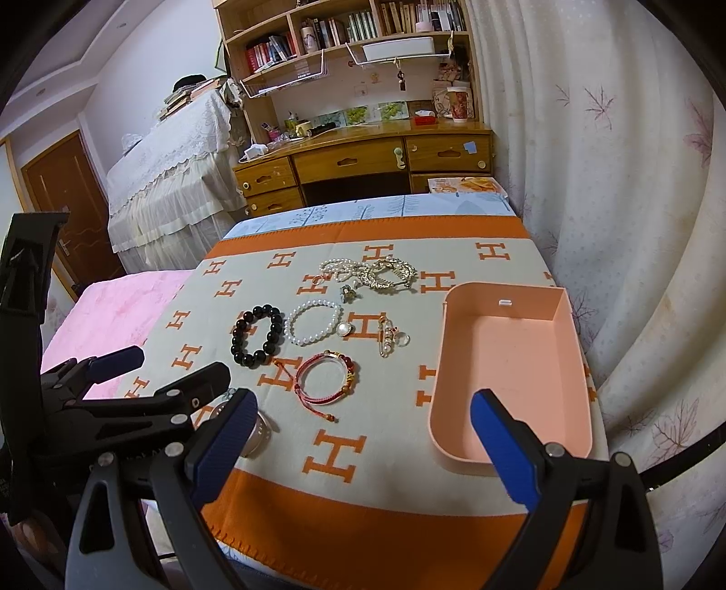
Question: How far away does the empty pink tray seen at [513, 377] sit from the point where this was shot? (in m) Number only.
Answer: 0.230

Question: In terms of depth, which comes first from the camera: the surface at [444, 322] or the surface at [333, 105]?
Answer: surface at [444, 322]

Question: What's the range from the camera to the surface at [495, 491]? (in m) Number only.
Answer: 0.167

Question: Is the surface at [183, 229] in front of the surface at [206, 471], as seen from the camera? Write 1 for yes and 0 for no.
Answer: 0

Question: From where this photo was taken, how far away is the surface at [491, 317]? (in m) Number only.
Answer: 0.283

Question: Find the distance between the surface at [221, 169] and the camera. (in m) Number only.
Answer: 1.169

Question: how far the surface at [221, 169] from the empty pink tray seen at [513, 377]
(in m) Number only.
Answer: 1.519

